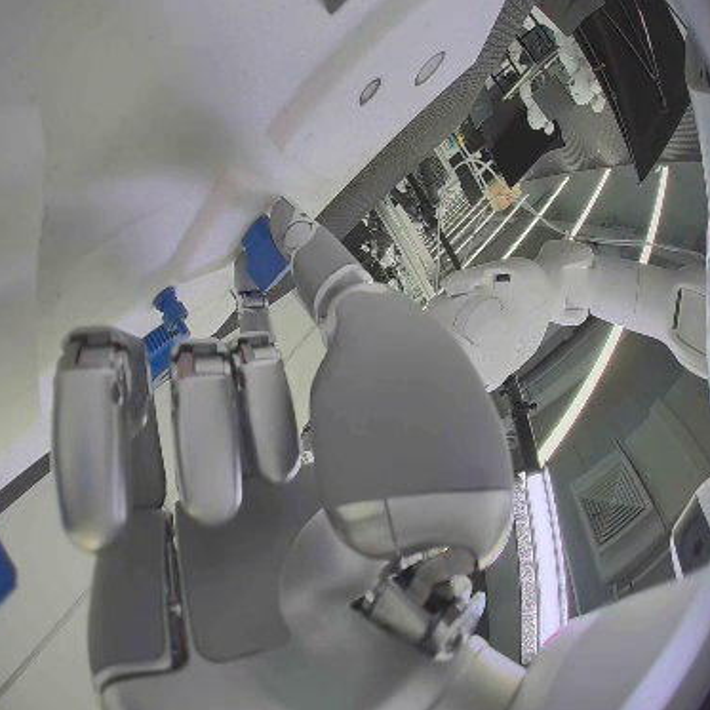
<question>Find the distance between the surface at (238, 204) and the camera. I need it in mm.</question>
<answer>97 mm</answer>
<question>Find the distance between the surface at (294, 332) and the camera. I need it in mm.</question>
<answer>1383 mm</answer>
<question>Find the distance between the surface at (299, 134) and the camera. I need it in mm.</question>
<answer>88 mm</answer>
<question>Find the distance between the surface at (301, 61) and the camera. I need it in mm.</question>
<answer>54 mm</answer>
